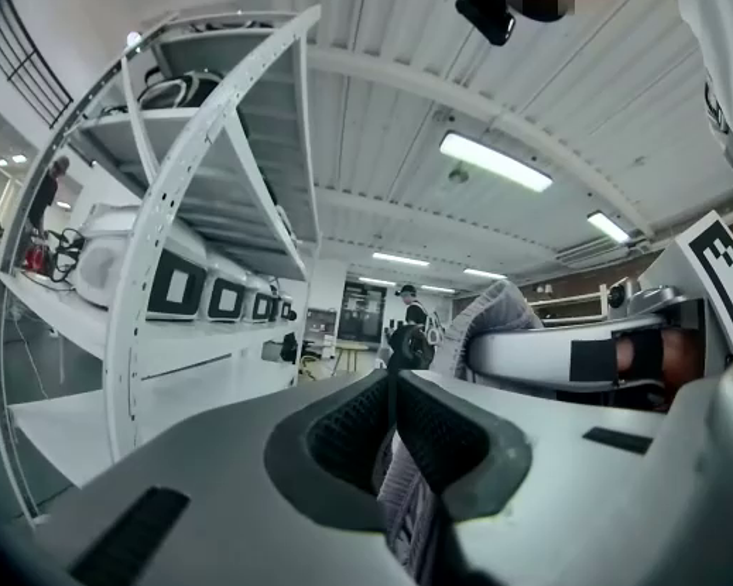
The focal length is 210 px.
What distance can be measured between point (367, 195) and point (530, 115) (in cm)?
228.6

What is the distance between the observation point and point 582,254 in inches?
115.38

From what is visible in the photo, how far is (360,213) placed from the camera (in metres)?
3.490

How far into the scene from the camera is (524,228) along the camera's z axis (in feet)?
9.611

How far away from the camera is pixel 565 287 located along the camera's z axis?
3538 mm

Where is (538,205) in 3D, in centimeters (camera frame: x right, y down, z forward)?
(239.9, -117.6, 226.2)

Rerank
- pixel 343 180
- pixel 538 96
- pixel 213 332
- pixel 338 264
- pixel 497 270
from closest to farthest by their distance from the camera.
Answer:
pixel 213 332 < pixel 538 96 < pixel 343 180 < pixel 497 270 < pixel 338 264

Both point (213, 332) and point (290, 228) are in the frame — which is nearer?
point (213, 332)

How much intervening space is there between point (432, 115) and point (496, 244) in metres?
3.003

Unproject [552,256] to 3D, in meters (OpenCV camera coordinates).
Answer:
(3.820, -0.660, 3.406)

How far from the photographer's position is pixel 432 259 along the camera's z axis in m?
4.492

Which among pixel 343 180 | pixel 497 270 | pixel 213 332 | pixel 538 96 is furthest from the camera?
pixel 497 270

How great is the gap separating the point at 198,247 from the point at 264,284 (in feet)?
2.080

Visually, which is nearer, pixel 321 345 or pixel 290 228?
pixel 290 228

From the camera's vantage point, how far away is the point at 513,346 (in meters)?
0.092

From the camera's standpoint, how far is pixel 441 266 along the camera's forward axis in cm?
442.6

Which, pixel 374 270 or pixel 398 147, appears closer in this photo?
pixel 398 147

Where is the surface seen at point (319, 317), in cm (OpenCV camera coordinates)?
(-119.1, 62.2, 547.2)

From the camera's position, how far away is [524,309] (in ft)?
0.336

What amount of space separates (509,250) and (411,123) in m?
3.367

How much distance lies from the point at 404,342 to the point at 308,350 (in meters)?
3.431

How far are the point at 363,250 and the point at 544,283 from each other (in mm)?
4347

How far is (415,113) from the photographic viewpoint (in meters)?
1.458
